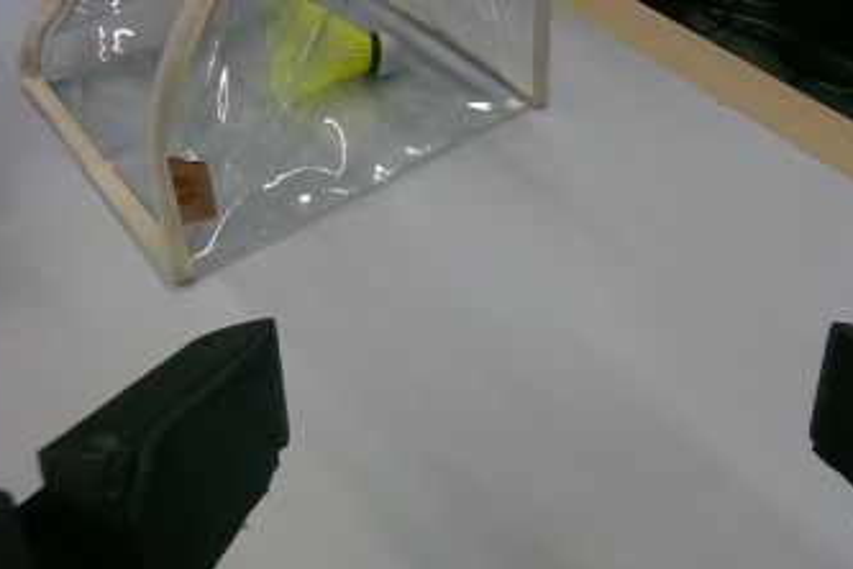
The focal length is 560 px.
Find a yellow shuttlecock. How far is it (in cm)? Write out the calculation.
Location: (326, 52)
Edges: (272, 51), (400, 51)
Span in pixels = 400 - 272 = 128 px
Real span ≈ 8.5 cm
Depth = focal length · real span / span in pixels = 560 · 8.5 / 128 = 37.2 cm
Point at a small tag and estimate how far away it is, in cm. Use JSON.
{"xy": [195, 193], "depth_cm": 26.6}
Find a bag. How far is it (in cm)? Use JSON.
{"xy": [236, 108], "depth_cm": 35.0}
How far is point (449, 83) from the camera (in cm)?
37.9
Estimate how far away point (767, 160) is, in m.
0.35
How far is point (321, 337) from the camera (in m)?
0.26
